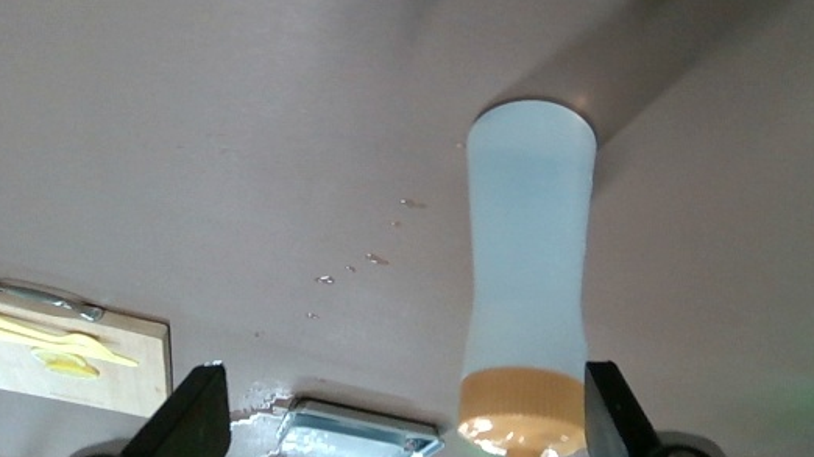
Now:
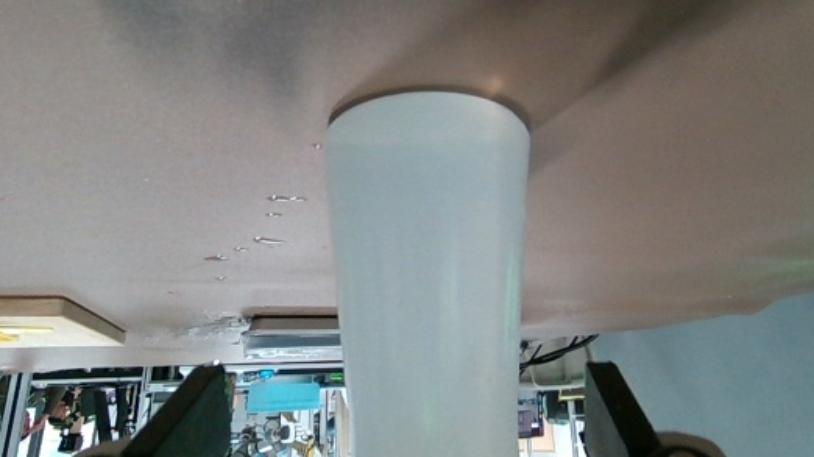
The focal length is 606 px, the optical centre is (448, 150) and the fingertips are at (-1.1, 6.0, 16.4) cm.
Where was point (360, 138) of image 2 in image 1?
[493, 138]
